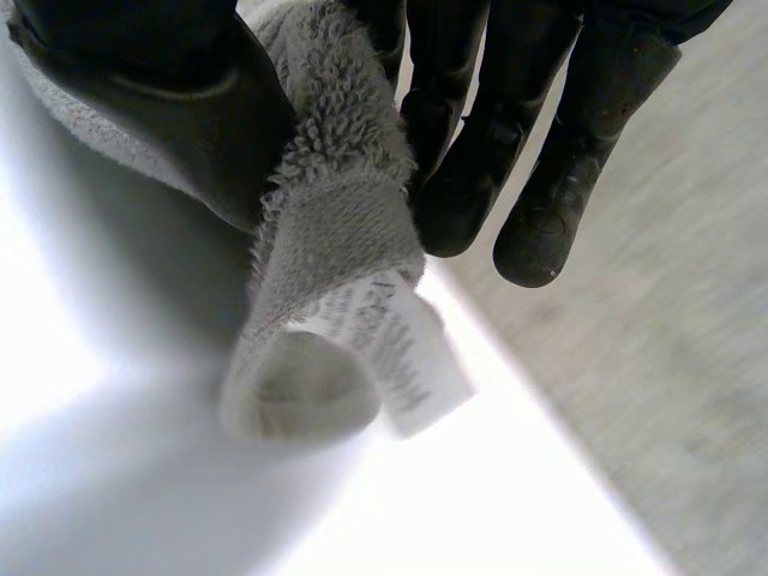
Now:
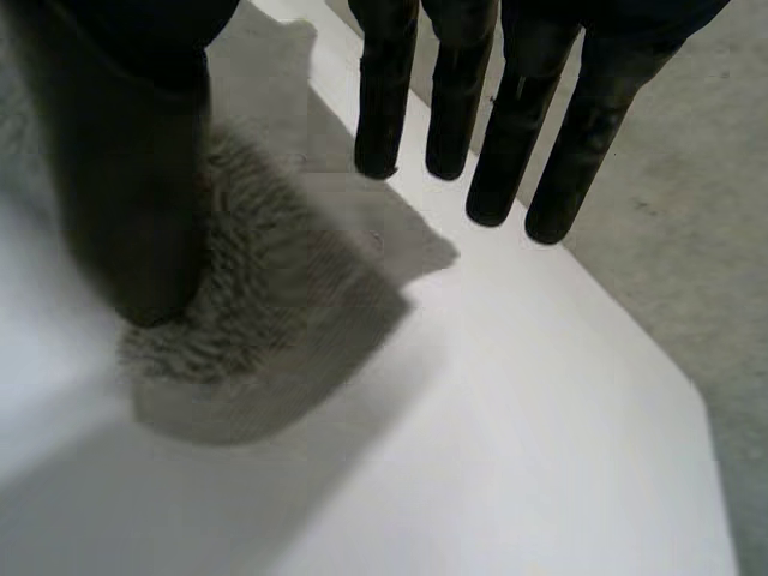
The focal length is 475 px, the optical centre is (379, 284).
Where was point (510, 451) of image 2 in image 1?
out of view
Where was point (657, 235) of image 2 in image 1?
[721, 483]
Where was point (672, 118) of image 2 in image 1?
[744, 346]
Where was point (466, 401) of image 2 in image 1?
out of view
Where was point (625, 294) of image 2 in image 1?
[678, 549]
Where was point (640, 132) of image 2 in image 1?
[702, 355]
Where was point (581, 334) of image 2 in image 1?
out of view
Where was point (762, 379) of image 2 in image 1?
out of view
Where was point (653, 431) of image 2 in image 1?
out of view
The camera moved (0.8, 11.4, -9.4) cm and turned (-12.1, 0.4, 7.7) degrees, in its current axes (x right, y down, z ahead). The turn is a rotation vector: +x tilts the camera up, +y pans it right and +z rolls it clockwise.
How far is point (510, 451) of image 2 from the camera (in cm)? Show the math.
Match in image 1: out of view, so can't triangulate
Depth ≈ 28.7 cm
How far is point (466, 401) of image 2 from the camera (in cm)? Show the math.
Match in image 1: out of view, so can't triangulate
Depth ≈ 29.3 cm
